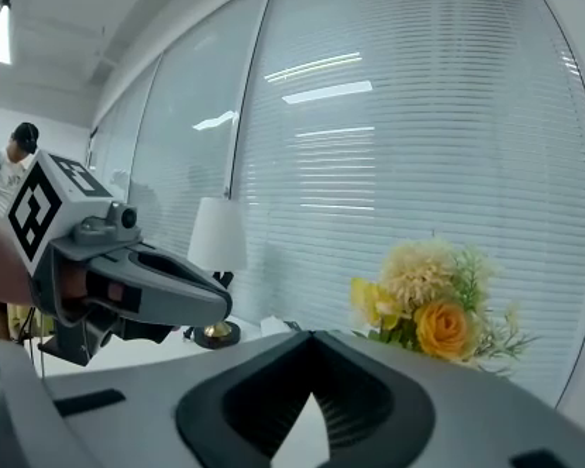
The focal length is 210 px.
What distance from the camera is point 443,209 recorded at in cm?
41.2

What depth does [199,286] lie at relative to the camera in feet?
0.49

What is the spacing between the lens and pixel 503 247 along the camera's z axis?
33.8cm

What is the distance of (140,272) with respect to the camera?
138 mm

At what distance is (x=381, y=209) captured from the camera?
1.592 feet

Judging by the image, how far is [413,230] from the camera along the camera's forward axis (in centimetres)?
44.5

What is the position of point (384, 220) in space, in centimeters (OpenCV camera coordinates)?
(21.9, -3.2, 48.1)

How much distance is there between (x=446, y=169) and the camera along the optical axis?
40.9 centimetres

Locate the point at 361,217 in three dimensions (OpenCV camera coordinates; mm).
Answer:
(171, -40, 509)

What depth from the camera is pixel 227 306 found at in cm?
15.3

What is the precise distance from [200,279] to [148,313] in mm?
46

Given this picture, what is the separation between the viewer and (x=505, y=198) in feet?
1.11

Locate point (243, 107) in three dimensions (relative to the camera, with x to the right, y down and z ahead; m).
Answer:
(-0.198, -0.493, 0.757)

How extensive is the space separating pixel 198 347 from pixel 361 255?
1.657 ft

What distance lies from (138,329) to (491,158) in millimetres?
672

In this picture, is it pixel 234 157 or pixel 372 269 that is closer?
pixel 372 269

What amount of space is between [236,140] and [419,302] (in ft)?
2.63

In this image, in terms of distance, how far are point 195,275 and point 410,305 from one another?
16.6 centimetres

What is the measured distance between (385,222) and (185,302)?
45.8 cm
